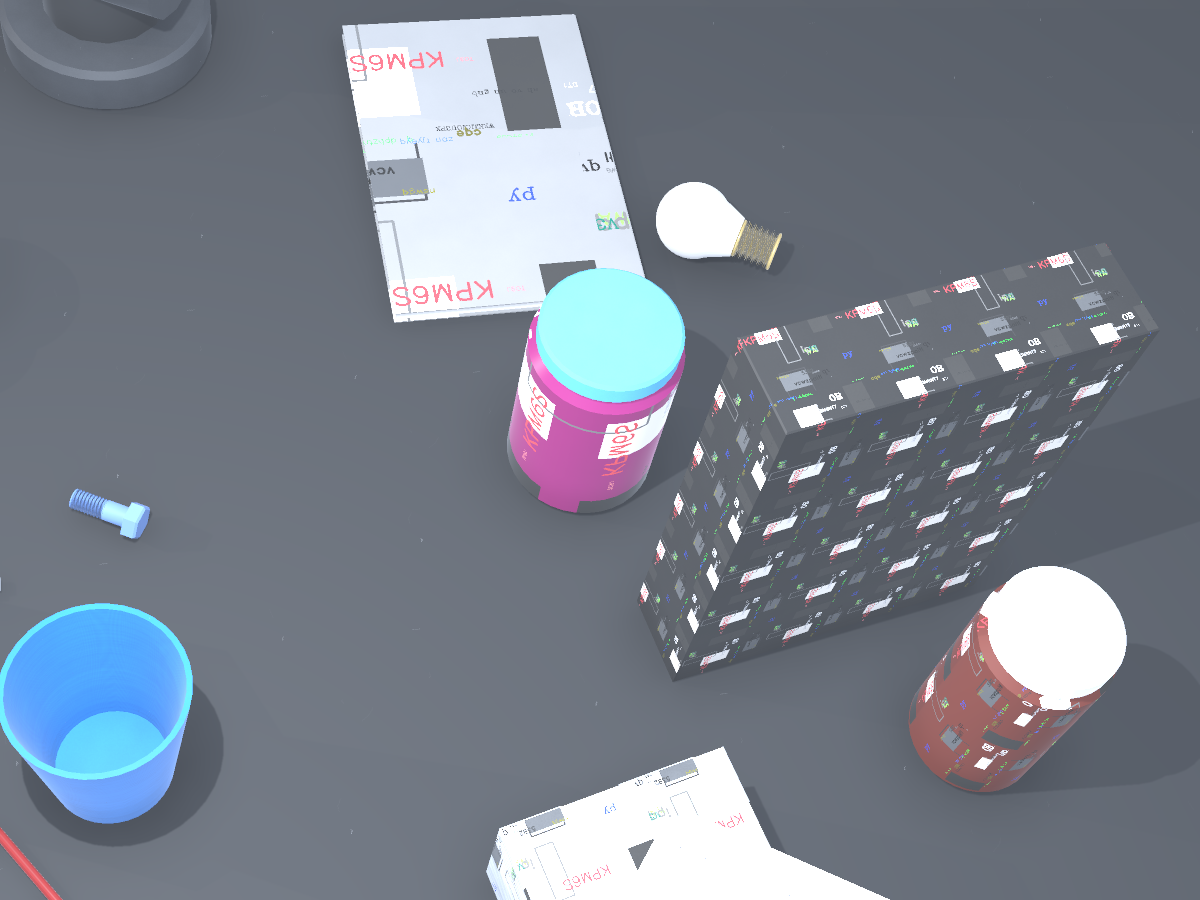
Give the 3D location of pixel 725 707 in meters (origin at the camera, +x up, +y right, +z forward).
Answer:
(-0.145, 0.071, 1.020)

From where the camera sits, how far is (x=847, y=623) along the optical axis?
1054 millimetres

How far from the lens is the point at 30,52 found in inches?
44.95

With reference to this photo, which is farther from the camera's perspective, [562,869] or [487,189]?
[487,189]

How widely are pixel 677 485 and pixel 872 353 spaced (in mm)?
288

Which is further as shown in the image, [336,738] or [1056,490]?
[1056,490]

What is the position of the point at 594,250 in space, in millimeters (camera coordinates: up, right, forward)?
(128, -4, 1158)

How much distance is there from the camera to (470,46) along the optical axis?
4.038 ft

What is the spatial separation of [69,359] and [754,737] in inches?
18.05

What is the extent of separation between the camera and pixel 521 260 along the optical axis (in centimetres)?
114.5

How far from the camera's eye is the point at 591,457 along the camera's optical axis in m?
1.01

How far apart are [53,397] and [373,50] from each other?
331mm

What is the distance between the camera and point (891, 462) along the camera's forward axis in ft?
2.84

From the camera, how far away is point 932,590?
1062 mm

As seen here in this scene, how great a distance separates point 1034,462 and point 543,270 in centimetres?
35.2

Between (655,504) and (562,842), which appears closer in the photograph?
(562,842)

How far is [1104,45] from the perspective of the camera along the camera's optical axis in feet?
4.39
